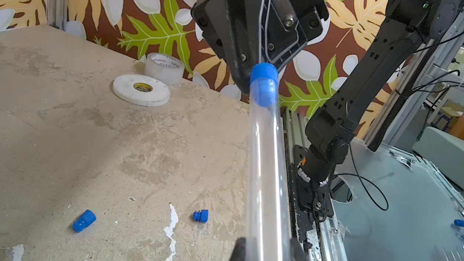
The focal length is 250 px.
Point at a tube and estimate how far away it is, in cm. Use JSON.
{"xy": [266, 206], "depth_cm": 8.5}
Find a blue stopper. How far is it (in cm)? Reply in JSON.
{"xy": [87, 217], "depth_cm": 29.9}
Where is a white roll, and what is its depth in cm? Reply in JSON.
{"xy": [137, 88], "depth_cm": 58.2}
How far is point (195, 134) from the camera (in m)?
0.536
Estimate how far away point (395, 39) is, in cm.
43.1
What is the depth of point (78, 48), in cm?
64.3
